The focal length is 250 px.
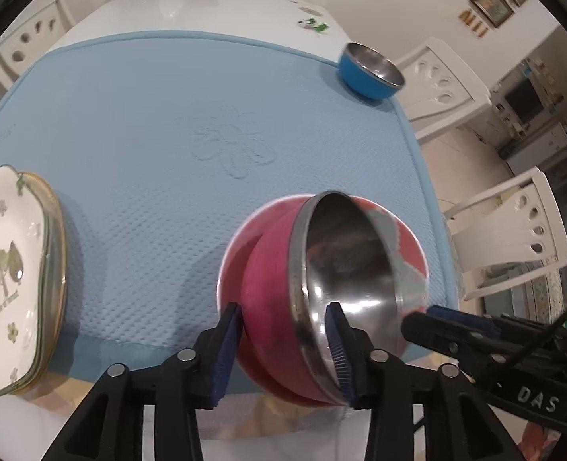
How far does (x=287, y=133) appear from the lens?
26.4 cm

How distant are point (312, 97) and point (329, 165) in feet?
0.404

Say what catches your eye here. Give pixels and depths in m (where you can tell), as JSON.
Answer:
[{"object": "wider red bowl", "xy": [404, 243], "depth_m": 0.159}, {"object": "blue mat", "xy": [146, 120], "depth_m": 0.214}, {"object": "pink bowl", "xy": [269, 267], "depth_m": 0.105}, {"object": "white table", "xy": [205, 12]}]

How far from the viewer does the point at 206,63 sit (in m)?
0.276

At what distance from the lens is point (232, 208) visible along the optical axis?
20.8cm

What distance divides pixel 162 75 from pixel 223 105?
0.108 metres

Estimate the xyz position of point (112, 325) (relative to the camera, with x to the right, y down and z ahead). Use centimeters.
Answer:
(-12.9, 6.9, 14.1)

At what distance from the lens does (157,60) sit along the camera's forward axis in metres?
0.254

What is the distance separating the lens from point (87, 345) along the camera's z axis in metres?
0.126

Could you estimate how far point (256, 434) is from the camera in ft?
0.475

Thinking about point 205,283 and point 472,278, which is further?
point 472,278

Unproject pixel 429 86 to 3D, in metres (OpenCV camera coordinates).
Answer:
(0.458, -0.466, 0.575)

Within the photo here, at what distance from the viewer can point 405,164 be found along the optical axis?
1.043 ft

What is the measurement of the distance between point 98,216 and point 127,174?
0.047m

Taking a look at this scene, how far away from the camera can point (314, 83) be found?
325 millimetres

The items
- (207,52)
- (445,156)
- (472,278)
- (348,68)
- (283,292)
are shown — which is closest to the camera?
(283,292)

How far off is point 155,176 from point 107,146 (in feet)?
0.239

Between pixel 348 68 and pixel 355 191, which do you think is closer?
pixel 355 191
